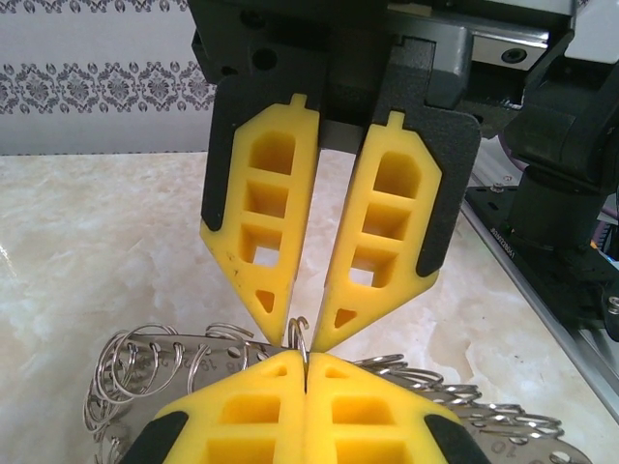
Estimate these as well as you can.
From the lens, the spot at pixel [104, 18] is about 20.1 inches away.
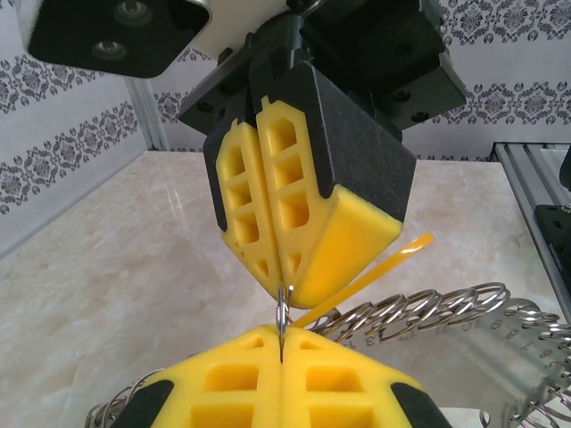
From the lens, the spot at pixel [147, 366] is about 13.3 inches away.
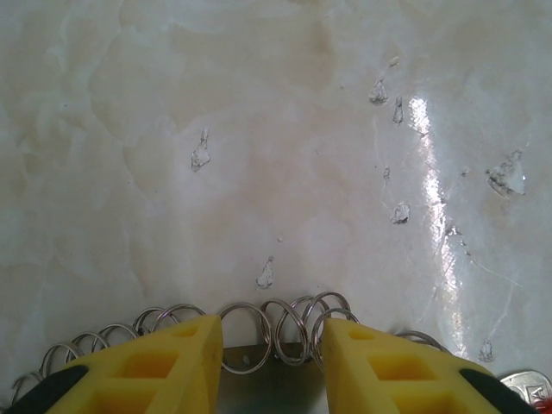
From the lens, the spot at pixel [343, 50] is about 5.3 inches away.
